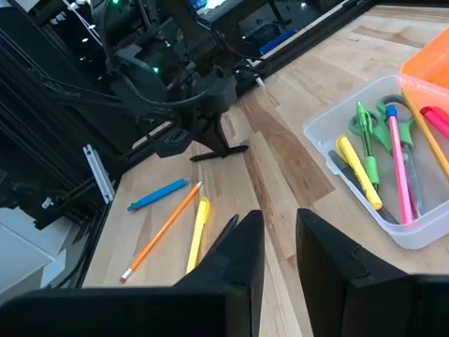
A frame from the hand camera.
From the camera's viewpoint, should the pink pen near 433,112 be moved left or right to close the sideways gap to the yellow pen near 346,150? Left
Which direction in the picture, right or left, would the yellow pen near 346,150 travel if it were pushed directly toward the gripper? Left
